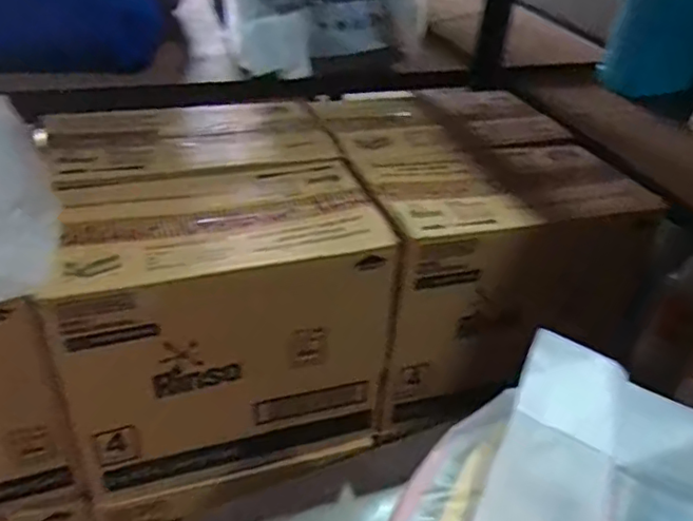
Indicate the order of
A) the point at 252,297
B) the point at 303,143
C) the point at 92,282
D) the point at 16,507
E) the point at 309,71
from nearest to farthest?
the point at 92,282, the point at 252,297, the point at 16,507, the point at 303,143, the point at 309,71

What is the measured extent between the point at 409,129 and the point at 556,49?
0.49m

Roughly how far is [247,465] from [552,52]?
3.308 feet

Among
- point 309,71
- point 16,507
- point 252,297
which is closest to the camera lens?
point 252,297

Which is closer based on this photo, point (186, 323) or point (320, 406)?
point (186, 323)

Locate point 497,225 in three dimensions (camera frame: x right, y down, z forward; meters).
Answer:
(0.189, -0.044, 0.797)

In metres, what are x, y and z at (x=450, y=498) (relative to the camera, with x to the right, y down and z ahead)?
(0.073, 0.166, 0.441)

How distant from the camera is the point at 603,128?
1079mm

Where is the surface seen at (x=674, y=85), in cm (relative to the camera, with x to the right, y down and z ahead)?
(65.3, -34.7, 126.2)

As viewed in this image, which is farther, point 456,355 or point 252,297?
point 456,355

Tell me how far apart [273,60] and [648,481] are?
90.2 cm

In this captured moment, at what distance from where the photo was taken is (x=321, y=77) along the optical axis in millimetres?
1166

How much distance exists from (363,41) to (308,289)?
60.3 centimetres

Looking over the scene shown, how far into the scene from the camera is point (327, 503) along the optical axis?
0.78m

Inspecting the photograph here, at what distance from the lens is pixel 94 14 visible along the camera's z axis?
3.820 feet

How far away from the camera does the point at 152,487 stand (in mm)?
842

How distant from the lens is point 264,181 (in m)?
0.86

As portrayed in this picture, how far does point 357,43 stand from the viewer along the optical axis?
1.16m

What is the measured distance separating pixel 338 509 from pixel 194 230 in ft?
1.24

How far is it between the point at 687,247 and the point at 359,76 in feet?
2.17

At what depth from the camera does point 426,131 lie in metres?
1.02

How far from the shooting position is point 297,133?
38.80 inches

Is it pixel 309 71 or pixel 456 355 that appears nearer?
pixel 456 355
